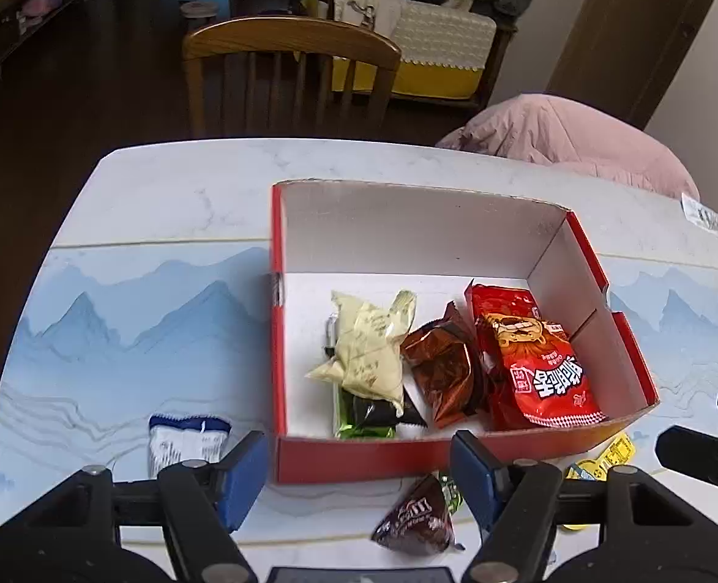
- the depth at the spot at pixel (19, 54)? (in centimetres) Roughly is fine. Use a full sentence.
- The distance from the camera to the spot at pixel (19, 54) is 224 centimetres.
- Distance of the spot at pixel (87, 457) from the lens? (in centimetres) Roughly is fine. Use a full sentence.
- The spot at pixel (87, 457) lies at roughly 29 centimetres from the camera.
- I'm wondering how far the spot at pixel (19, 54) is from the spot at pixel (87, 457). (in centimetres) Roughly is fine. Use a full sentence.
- Going straight from the spot at pixel (87, 457) to the spot at pixel (19, 54) covers 345 centimetres.
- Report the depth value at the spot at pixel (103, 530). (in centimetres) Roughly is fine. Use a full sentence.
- The depth of the spot at pixel (103, 530) is 7 centimetres.
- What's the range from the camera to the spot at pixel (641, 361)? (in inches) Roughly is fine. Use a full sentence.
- Relative to the camera, the spot at pixel (641, 361) sits at a depth of 12 inches.
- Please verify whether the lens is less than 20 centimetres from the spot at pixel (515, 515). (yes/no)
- yes
